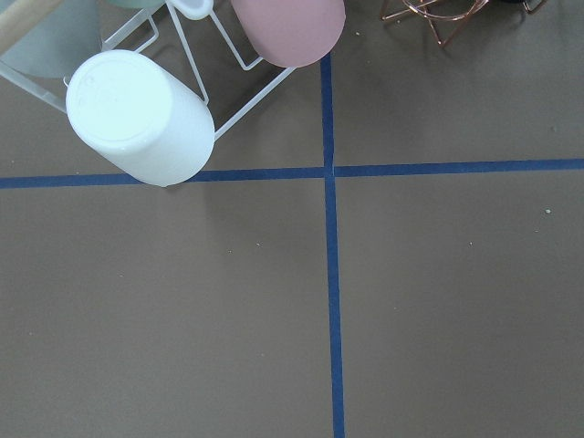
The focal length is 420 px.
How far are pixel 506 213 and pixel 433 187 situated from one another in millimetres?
69

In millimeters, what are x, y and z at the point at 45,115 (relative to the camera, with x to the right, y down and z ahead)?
(-226, -97, 387)

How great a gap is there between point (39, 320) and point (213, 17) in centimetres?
31.4

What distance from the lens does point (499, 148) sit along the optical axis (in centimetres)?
38.4

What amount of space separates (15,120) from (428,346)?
427mm

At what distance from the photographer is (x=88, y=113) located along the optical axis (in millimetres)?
223

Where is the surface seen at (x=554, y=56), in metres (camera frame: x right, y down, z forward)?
(0.240, -0.152, 0.387)

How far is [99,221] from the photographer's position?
38.3 centimetres

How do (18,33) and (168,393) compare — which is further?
(168,393)

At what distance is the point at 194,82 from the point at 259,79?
5.9cm

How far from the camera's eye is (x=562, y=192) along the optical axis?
0.38 m

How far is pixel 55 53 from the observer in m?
0.26

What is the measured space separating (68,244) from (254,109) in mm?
207

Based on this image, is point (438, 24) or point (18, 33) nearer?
point (18, 33)

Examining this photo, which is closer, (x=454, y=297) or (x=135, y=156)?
(x=135, y=156)

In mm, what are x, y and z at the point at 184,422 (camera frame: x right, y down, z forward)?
(-96, 179, 377)

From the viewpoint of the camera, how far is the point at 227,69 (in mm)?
387

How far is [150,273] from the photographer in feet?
1.25

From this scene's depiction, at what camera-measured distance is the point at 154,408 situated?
377 millimetres

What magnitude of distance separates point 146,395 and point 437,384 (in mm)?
259

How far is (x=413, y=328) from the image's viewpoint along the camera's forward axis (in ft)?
1.24
